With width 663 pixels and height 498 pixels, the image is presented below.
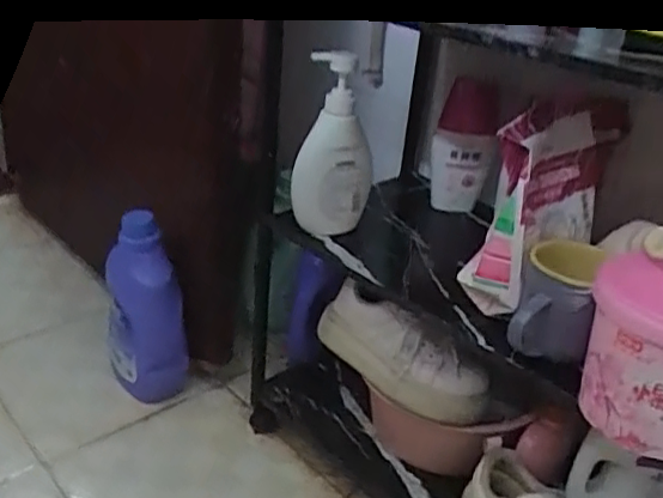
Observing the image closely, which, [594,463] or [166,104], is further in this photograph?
[166,104]

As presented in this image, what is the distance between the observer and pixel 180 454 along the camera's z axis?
1.010m

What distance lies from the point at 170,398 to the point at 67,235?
1.477 ft

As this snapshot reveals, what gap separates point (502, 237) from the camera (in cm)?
68.0

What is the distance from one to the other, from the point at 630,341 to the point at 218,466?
653mm

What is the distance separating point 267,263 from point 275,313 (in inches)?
8.39

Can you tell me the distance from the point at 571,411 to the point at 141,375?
620 mm

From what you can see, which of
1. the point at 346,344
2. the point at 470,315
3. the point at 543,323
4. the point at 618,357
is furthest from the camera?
the point at 346,344

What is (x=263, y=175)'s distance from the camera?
925 millimetres

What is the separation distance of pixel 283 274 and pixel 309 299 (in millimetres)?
72

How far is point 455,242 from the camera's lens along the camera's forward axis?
1.028 meters

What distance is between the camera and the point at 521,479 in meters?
0.816

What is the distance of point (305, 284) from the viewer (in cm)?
105.1

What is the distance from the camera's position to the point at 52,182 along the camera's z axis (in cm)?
135.6

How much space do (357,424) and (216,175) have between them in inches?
16.34

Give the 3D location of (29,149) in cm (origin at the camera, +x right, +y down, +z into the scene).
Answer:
(-61.8, -20.4, 142.4)

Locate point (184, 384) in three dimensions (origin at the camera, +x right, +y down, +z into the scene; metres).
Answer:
(-0.230, 0.213, 1.090)

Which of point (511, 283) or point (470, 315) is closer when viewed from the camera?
point (511, 283)

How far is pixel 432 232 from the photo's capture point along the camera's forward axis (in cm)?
97.8

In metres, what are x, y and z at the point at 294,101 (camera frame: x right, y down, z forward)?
(-0.043, -0.173, 0.813)

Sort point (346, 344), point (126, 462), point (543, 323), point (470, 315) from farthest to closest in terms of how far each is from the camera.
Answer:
point (126, 462) → point (346, 344) → point (470, 315) → point (543, 323)

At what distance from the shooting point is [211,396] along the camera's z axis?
1.091 metres

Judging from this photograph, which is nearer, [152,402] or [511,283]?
[511,283]
